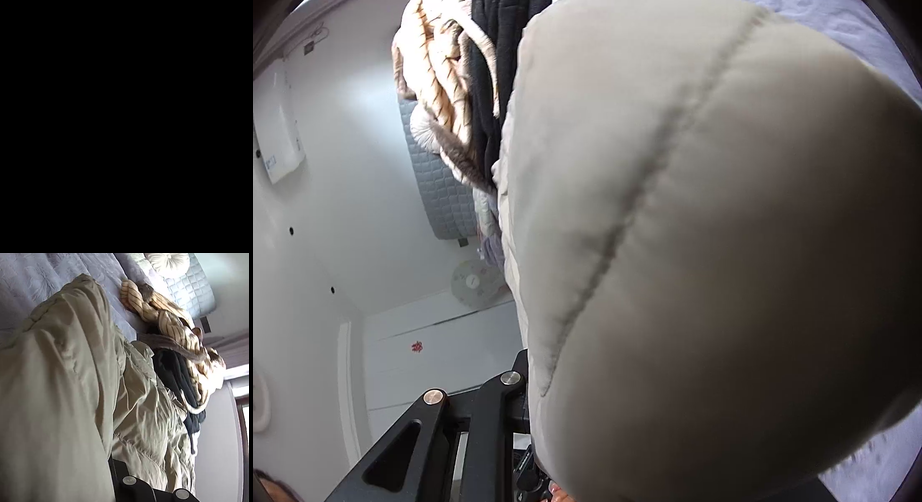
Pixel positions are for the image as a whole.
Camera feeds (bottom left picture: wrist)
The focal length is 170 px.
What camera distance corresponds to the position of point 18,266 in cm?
21.1

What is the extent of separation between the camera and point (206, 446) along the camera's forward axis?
1.239m

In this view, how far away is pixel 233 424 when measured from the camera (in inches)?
49.03

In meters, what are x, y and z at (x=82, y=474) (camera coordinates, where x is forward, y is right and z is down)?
(0.058, -0.016, 0.038)

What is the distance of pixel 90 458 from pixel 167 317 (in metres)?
0.567

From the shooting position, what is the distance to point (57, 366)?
7.3 cm

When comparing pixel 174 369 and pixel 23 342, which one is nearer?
pixel 23 342

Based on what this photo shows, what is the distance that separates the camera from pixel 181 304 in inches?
58.99

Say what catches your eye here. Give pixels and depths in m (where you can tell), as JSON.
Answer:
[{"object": "striped cream garment", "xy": [167, 315], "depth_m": 0.552}, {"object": "puffy beige jacket", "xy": [39, 413], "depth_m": 0.056}, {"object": "round white cushion", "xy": [167, 253]}]

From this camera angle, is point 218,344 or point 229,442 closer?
point 229,442

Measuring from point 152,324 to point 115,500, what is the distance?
0.583m

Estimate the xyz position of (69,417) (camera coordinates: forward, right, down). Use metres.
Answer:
(0.066, -0.022, 0.016)

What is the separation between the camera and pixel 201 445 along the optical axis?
1.265m

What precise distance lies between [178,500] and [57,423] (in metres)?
0.065

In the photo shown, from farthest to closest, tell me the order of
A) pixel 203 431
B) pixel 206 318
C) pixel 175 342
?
pixel 206 318
pixel 203 431
pixel 175 342

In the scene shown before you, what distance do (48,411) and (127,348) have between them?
0.183 metres

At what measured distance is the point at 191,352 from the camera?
530mm

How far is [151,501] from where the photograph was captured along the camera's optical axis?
5.8cm
